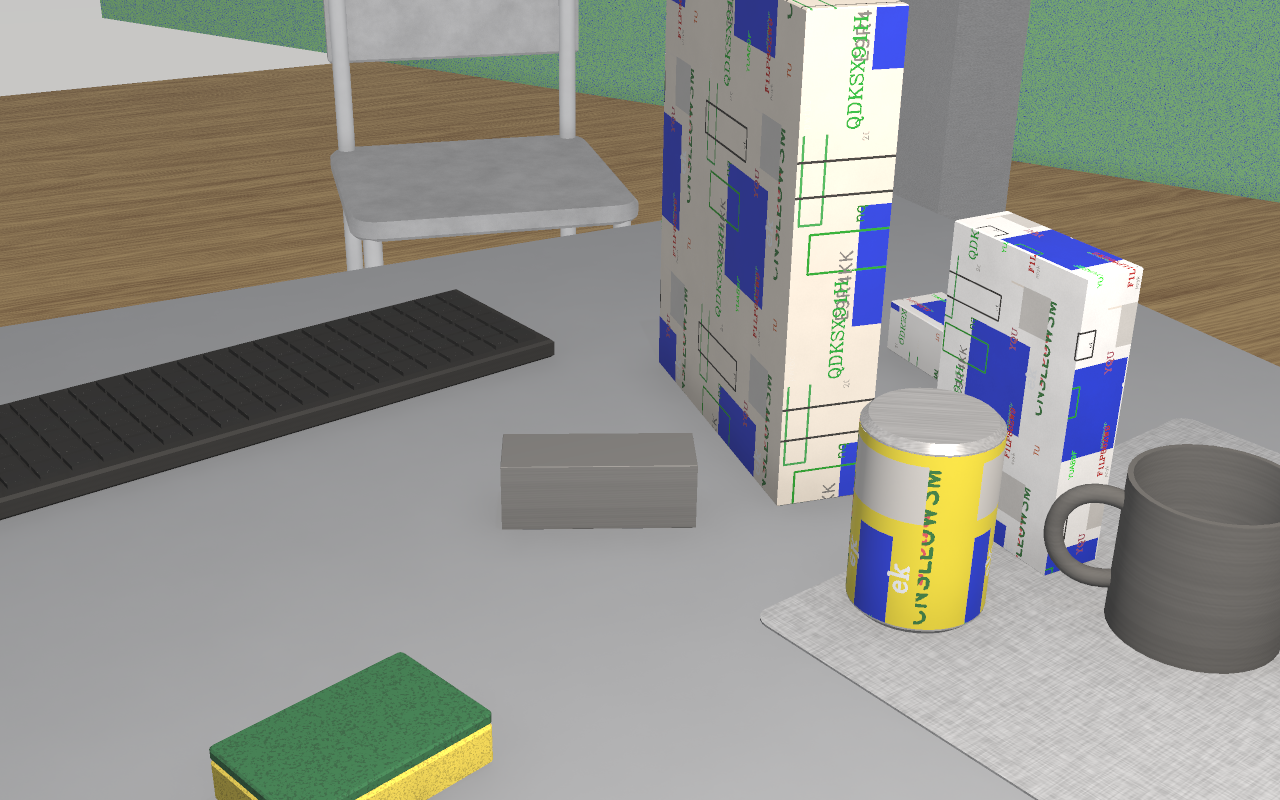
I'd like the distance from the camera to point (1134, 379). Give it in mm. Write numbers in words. One thousand eighty-seven millimetres.
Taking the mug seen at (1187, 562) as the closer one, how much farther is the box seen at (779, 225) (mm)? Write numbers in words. One hundred fourteen millimetres.
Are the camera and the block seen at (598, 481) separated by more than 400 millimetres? Yes.
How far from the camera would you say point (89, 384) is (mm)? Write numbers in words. One thousand fourteen millimetres.
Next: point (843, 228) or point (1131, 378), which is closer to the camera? Point (843, 228).
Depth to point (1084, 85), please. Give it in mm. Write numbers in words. Four thousand twenty-five millimetres.
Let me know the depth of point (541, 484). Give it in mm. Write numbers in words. Eight hundred seventy millimetres.
